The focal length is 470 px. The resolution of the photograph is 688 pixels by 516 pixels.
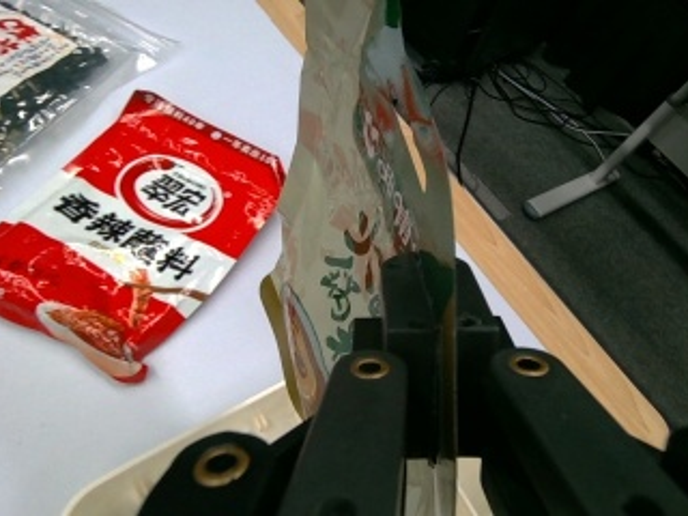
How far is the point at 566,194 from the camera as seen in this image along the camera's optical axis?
1.545m

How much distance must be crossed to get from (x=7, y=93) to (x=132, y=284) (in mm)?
195

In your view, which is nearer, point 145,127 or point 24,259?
point 24,259

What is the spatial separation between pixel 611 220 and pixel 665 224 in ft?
0.850

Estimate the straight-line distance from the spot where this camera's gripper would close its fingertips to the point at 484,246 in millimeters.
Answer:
387

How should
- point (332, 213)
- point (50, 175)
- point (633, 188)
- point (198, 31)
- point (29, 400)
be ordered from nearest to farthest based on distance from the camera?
point (332, 213) → point (29, 400) → point (50, 175) → point (198, 31) → point (633, 188)

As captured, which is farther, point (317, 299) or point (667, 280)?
point (667, 280)

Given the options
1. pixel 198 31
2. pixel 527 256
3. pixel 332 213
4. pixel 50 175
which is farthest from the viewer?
pixel 527 256

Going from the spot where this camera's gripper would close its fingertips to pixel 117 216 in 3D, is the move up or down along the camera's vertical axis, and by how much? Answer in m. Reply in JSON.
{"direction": "up", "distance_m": 0.039}

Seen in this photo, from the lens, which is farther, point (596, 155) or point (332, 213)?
point (596, 155)

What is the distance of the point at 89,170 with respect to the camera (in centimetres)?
38.8

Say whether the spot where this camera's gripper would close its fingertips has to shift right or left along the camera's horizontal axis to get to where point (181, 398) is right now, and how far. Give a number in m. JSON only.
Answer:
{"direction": "left", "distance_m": 0.126}

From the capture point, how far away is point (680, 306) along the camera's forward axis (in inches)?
57.07

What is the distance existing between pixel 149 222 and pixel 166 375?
121mm

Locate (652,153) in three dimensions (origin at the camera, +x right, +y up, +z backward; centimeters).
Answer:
(123.9, 42.0, -177.3)

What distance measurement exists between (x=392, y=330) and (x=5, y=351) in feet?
1.075

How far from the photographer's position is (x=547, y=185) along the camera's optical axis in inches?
62.71

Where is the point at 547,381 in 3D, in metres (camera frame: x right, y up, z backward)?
(0.029, -0.018, -0.065)

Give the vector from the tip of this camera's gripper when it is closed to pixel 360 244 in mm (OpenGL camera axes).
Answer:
(-13, 11, -23)

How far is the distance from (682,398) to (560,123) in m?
1.088

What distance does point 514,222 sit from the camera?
1462 mm

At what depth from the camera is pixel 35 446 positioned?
29.0 cm

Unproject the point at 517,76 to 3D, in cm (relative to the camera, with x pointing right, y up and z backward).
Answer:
(71.8, 75.4, -187.9)

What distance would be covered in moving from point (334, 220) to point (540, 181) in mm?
1620

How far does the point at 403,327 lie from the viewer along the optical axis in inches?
3.03

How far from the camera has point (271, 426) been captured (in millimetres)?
315

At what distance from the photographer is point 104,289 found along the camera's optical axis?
0.334 m
